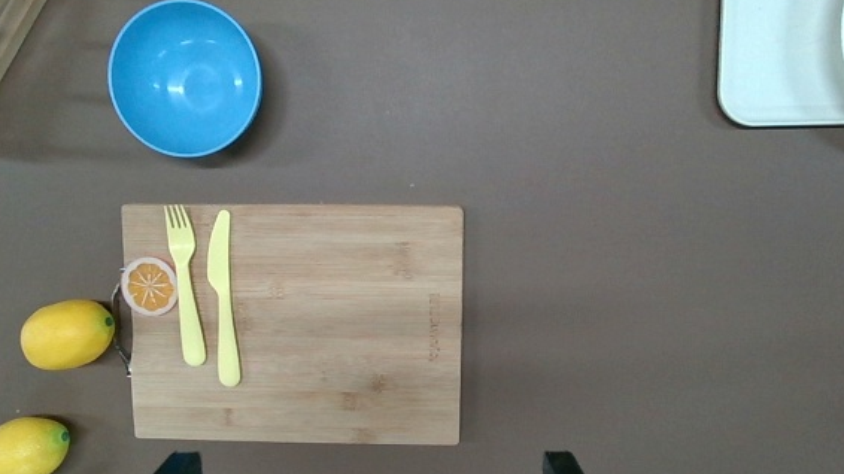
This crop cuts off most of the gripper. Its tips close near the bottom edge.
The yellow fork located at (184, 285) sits 44.8 cm from the gripper's fingertips.
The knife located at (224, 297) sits 43.2 cm from the gripper's fingertips.
